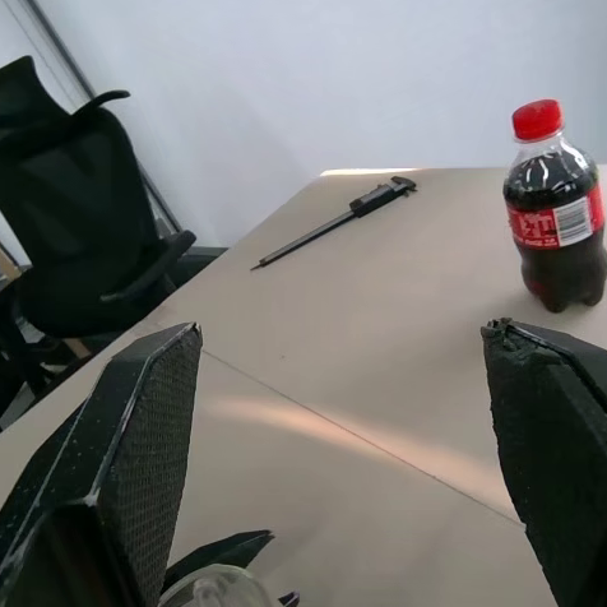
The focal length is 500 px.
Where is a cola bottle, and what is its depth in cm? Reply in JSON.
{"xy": [550, 186], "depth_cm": 31.9}
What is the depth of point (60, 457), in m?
0.061
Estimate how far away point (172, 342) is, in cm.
8.6
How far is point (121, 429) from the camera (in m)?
0.063
